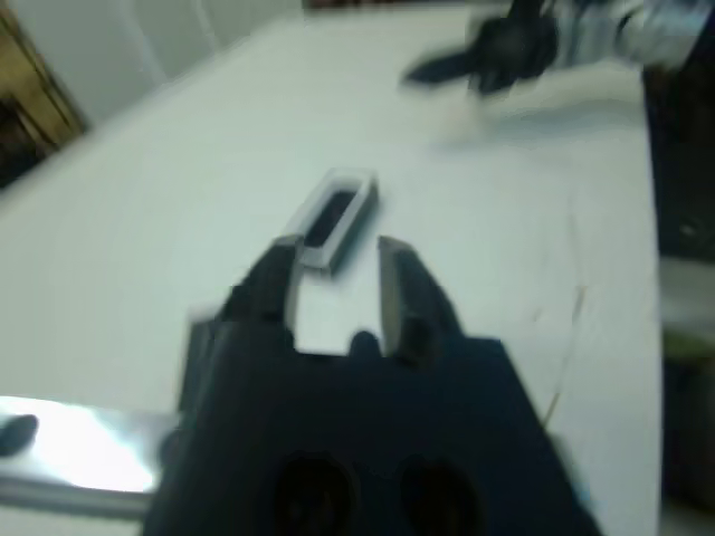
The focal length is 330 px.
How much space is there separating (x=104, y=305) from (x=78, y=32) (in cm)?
260.5

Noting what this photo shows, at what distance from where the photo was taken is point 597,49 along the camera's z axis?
0.28 metres

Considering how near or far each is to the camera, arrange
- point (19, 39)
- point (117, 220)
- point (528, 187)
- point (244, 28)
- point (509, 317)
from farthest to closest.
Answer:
1. point (244, 28)
2. point (19, 39)
3. point (117, 220)
4. point (528, 187)
5. point (509, 317)

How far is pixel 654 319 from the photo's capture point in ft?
0.60

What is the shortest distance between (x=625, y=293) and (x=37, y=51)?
9.371 ft

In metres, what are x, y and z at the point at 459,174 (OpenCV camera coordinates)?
(0.112, -0.087, 0.304)

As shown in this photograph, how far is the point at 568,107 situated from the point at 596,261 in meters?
0.21

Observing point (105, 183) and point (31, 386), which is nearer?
point (31, 386)

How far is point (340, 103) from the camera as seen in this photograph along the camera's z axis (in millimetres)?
459

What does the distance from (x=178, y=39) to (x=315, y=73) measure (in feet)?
8.07

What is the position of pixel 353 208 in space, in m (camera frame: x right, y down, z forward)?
(0.013, -0.051, 0.271)

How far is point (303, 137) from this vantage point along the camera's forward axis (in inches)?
16.27

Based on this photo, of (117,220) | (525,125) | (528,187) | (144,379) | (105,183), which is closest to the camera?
(144,379)

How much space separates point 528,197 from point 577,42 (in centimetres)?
14.2

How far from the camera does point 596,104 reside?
33.2 centimetres

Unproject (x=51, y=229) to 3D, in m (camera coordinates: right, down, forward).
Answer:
(-0.352, -0.049, 0.402)

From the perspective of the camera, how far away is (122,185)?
1.429 feet

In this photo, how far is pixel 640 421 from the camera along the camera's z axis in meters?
0.15

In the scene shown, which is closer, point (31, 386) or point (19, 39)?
point (31, 386)

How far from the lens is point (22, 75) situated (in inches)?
73.05

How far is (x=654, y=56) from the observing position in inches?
10.23

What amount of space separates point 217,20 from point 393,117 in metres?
2.76

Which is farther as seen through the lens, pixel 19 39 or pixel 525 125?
pixel 19 39
